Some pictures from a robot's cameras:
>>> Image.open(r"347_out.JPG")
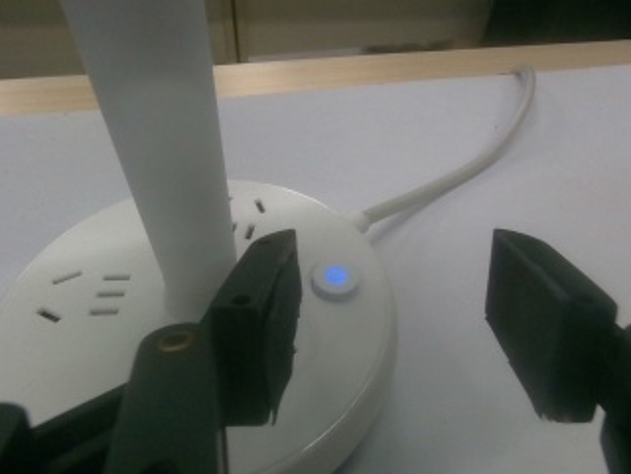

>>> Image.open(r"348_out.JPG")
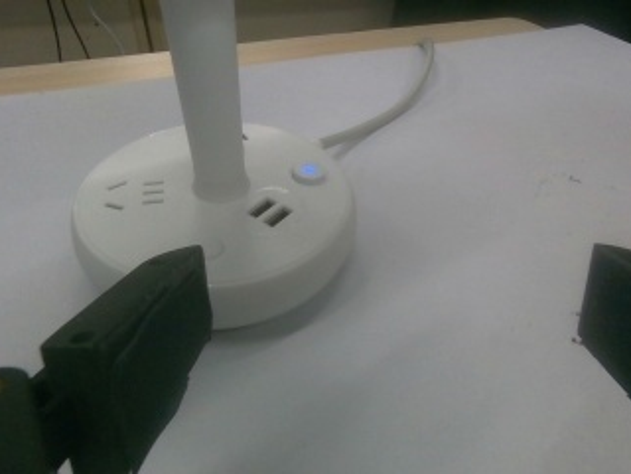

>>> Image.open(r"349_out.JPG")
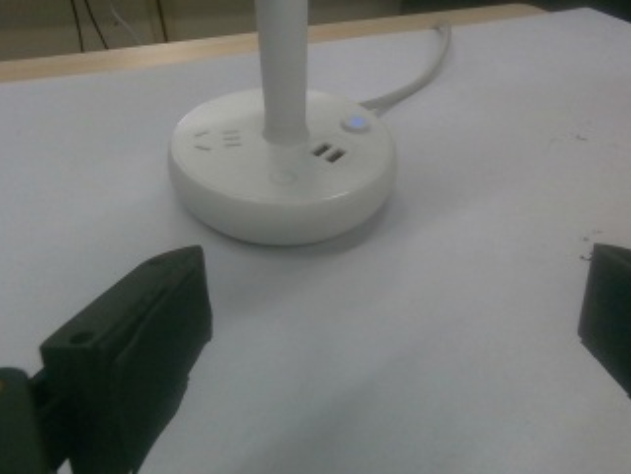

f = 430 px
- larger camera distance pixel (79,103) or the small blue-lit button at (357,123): pixel (79,103)
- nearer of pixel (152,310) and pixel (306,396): pixel (152,310)
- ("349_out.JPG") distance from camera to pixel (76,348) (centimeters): 5.8
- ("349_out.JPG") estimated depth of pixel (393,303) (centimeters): 18.5
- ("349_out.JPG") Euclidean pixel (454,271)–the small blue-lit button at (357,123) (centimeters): 9.6
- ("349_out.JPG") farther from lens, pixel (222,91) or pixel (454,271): pixel (222,91)
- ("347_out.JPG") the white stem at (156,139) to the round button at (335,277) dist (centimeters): 7.0
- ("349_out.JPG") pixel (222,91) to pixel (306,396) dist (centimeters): 24.3
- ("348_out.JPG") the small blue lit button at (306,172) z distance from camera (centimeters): 19.6
